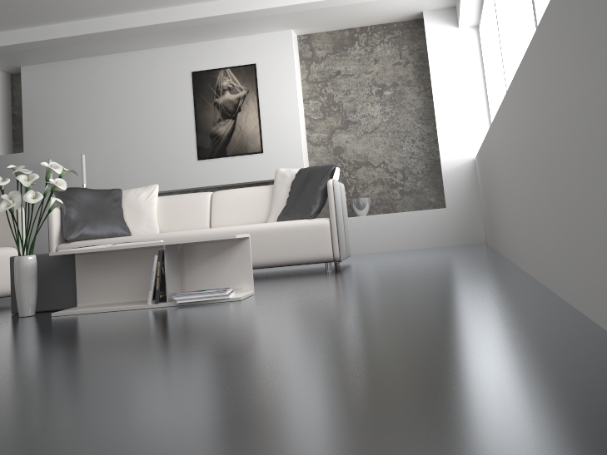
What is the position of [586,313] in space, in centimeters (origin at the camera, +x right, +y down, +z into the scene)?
(78, 23, 207)

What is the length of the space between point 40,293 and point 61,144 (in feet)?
15.3

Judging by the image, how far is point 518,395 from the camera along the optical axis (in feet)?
4.24

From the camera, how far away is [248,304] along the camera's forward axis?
3439 millimetres

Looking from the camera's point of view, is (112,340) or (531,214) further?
(531,214)

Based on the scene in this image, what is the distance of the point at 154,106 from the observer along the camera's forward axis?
8198mm

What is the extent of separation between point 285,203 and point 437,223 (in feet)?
7.40

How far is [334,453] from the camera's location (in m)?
1.08

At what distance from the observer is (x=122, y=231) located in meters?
6.01

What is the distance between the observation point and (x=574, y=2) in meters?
1.63

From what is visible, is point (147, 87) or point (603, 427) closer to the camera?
point (603, 427)

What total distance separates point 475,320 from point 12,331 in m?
2.04

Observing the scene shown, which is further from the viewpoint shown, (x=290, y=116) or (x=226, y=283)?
(x=290, y=116)

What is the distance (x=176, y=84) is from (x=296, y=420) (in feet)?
23.9

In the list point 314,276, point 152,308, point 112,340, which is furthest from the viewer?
point 314,276

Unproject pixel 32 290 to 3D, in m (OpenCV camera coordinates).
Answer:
(-1.41, 0.32, 3.95)

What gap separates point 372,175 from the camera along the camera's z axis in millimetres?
8015

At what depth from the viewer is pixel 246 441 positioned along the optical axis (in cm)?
119

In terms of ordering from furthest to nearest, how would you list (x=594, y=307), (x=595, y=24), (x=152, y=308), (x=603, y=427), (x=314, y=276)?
(x=314, y=276) > (x=152, y=308) > (x=594, y=307) > (x=595, y=24) > (x=603, y=427)

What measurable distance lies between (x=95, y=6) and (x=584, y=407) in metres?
6.28

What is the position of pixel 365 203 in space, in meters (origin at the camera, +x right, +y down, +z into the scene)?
(0.66, -0.26, 7.80)

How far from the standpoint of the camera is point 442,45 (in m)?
7.57

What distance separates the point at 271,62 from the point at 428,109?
181 cm
